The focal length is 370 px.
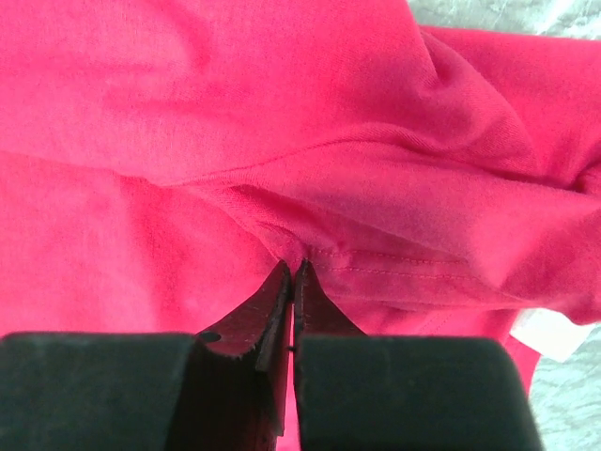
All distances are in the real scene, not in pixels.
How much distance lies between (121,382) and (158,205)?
0.110 metres

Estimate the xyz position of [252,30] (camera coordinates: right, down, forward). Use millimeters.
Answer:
(-16, -56, 106)

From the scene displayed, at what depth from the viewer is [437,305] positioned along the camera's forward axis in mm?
157

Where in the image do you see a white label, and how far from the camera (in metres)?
(545,334), 0.170 metres

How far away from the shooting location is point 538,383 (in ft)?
0.707

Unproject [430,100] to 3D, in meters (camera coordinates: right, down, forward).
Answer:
(0.037, -0.038, 0.112)

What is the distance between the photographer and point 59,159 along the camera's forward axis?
11.1 centimetres

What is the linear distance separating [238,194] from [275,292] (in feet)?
0.123

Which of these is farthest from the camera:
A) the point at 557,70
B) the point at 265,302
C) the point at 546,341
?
the point at 546,341

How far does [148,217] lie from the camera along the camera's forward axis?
0.133m

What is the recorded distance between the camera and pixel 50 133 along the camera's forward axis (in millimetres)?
107

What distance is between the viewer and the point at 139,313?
0.485 feet

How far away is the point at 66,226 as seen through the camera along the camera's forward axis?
13.1 centimetres

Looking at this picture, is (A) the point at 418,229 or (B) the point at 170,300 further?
(B) the point at 170,300

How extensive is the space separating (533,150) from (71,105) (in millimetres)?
150

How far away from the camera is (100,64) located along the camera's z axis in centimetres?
10.5

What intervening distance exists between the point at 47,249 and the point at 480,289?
0.554 feet

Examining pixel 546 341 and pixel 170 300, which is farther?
pixel 546 341
